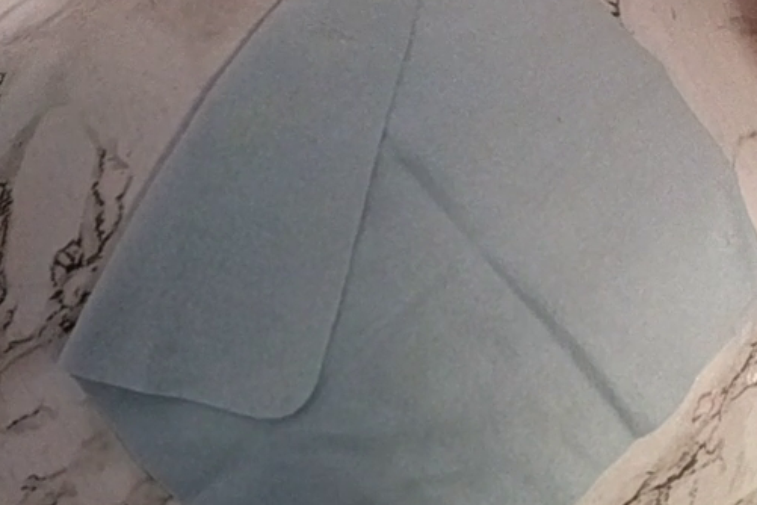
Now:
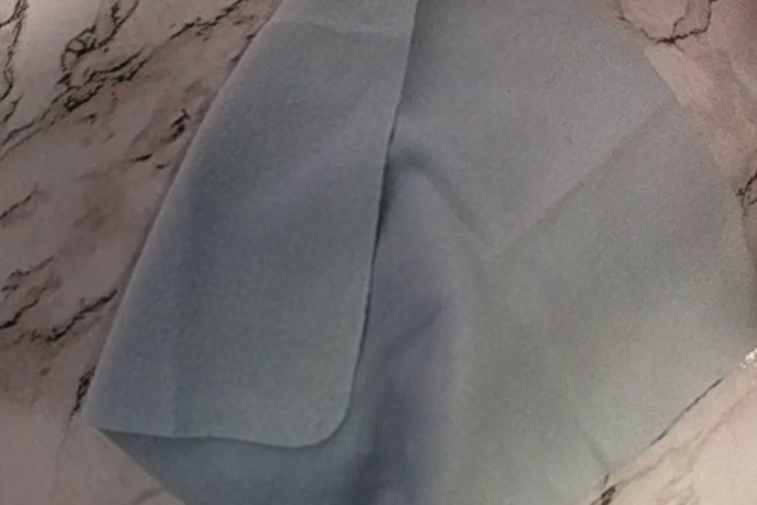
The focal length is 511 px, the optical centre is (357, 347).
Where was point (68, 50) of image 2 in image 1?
[57, 263]
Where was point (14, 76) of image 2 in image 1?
[7, 282]
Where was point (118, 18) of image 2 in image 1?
[103, 233]
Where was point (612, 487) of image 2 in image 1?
out of view
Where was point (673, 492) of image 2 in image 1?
out of view
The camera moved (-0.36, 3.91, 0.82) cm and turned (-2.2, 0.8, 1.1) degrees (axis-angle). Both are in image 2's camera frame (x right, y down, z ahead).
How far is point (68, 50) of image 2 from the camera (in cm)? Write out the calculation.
In image 1: (57, 263)
Lens distortion: too large to triangulate
Depth ≈ 7.7 cm
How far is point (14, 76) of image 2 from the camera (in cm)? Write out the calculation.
In image 1: (7, 282)
Lens distortion: too large to triangulate
Depth ≈ 7.6 cm
